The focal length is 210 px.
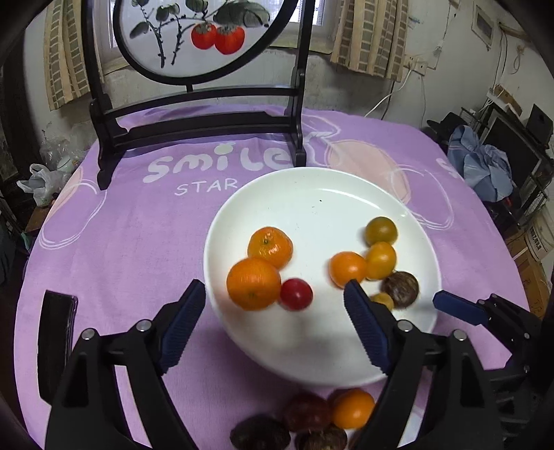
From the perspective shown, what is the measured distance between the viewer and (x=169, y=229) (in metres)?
0.23

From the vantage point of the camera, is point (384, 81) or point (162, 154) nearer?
point (162, 154)

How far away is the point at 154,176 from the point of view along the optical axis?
0.29 metres

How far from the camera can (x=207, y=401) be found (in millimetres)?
131

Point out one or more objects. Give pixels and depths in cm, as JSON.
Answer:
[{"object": "orange tomato", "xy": [348, 268], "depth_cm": 18.4}, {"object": "small red tomato", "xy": [295, 294], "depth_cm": 17.2}, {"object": "brown rough-skinned fruit", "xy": [400, 289], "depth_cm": 18.0}, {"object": "dark wooden stand", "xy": [194, 117], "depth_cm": 30.4}]

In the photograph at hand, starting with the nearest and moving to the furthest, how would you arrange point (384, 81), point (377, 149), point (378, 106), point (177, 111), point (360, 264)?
point (360, 264) → point (377, 149) → point (177, 111) → point (384, 81) → point (378, 106)

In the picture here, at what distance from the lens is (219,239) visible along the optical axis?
20.5 centimetres

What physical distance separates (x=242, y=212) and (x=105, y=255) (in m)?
0.18

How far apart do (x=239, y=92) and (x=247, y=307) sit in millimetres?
296

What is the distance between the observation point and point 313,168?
276 mm

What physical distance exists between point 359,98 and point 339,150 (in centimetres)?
79.1

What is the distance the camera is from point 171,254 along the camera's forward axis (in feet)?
0.70

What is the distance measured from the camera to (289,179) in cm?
27.0

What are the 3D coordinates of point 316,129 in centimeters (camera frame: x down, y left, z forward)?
(-20.0, -8.7, 39.4)

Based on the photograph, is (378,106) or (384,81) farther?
(378,106)

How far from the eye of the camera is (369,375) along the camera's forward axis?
4.96 inches

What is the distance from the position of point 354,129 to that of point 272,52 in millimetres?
613

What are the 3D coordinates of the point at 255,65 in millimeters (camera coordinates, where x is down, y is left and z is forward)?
(-692, 79, 710)
